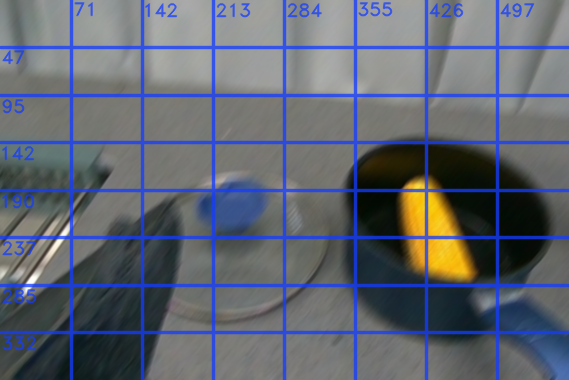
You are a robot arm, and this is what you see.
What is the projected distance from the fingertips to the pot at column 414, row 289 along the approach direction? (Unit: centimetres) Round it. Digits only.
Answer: 18
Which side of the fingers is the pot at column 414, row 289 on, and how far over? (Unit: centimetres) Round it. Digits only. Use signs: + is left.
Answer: -5
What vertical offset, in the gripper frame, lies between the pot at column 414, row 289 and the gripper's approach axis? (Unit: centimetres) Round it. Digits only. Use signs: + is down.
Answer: +22
